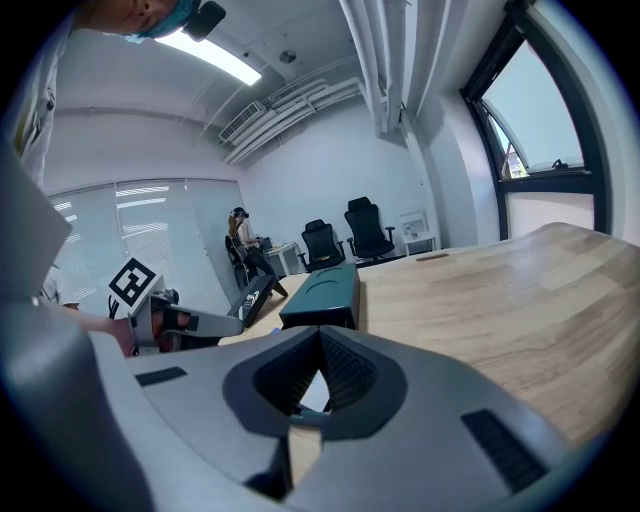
[request] Figure out the depth difference between the spot at pixel (323, 183) and the closer container located at (325, 284)
In meters, please. Reply in plain English.
[reply] Roughly 2.04 metres.
[request] Distance of the spot at pixel (263, 204) relative to the container located at (325, 284) (meters)? Reply in plain English.
[reply] Around 3.01 metres.
[request] How far off is the spot at pixel (417, 165) from whoever took this picture (meters)? Reply in plain English.
[reply] The spot at pixel (417, 165) sits about 1.54 metres away.
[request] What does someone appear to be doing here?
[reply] Handling a box with hand-held grippers
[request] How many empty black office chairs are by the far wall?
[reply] Two
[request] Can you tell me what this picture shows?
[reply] A wide-angle view from a gripper over a wooden table with a dark green box on it, in a white room with office chairs, a seated person in the background and a window on the right.
